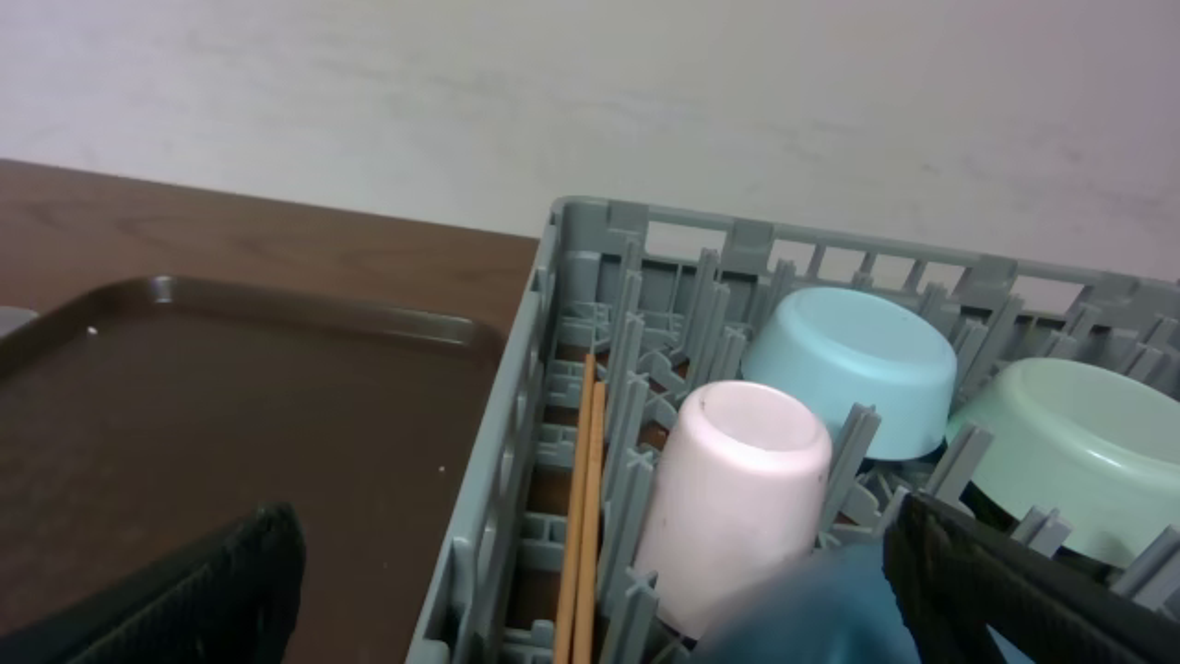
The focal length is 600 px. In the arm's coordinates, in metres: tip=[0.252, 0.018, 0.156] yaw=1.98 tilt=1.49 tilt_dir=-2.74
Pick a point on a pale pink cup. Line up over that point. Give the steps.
Pale pink cup: at (731, 524)
Going straight down, the gripper lands: below the picture
Gap right in the picture ~ 0.059 m
Gap up in the picture ~ 0.083 m
Picture right, in the arm's axes = (cos(yaw), sin(yaw)) = (cos(1.98), sin(1.98)) = (-0.398, 0.917)
Picture up, in the arm's axes = (-sin(yaw), cos(yaw)) = (-0.917, -0.398)
Move = gap right * picture right + gap up * picture up = 0.059 * (-0.398, 0.917) + 0.083 * (-0.917, -0.398) = (-0.100, 0.021) m
Target = tip + move = (0.252, 0.018) + (-0.100, 0.021) = (0.152, 0.039) m
Distance to move = sqrt((-0.100)**2 + 0.021**2) = 0.102 m
Lined up before moving (within 0.02 m)? 0.102 >= 0.02, so no
